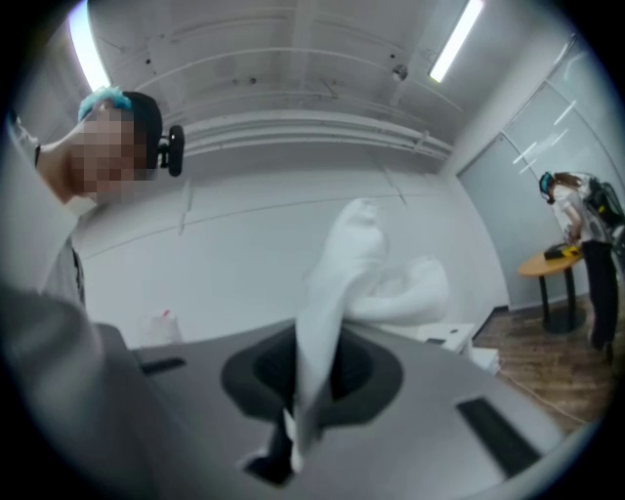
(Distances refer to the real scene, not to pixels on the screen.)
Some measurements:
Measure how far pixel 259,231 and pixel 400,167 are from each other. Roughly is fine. ~231 cm
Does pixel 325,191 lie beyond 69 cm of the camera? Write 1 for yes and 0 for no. 1
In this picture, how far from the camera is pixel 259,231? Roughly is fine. About 124 cm from the camera.
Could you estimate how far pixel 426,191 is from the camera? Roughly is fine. It's about 188 cm away.
